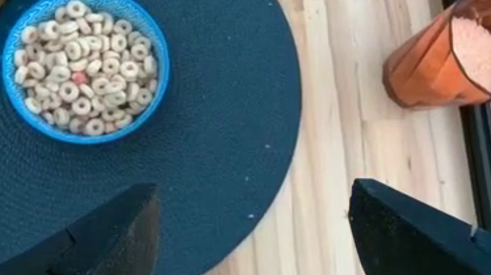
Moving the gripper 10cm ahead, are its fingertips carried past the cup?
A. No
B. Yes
A.
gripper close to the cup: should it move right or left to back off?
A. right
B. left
B.
